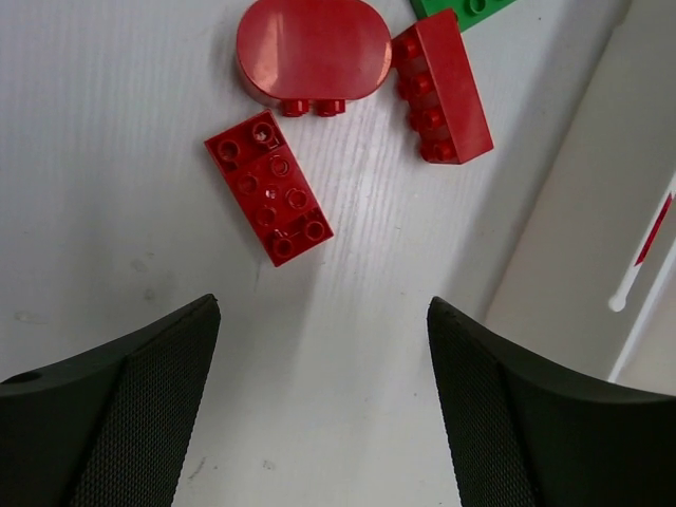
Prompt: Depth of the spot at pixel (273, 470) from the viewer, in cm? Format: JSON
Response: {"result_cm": 23.7}

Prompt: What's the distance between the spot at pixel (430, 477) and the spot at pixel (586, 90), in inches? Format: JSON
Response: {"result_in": 10.0}

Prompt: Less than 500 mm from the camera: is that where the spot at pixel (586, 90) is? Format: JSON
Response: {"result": true}

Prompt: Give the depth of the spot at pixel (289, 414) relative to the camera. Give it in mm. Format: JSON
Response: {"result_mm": 231}

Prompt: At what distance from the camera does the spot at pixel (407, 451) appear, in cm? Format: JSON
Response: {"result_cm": 25.8}

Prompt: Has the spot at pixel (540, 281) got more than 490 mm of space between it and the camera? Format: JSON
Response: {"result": false}

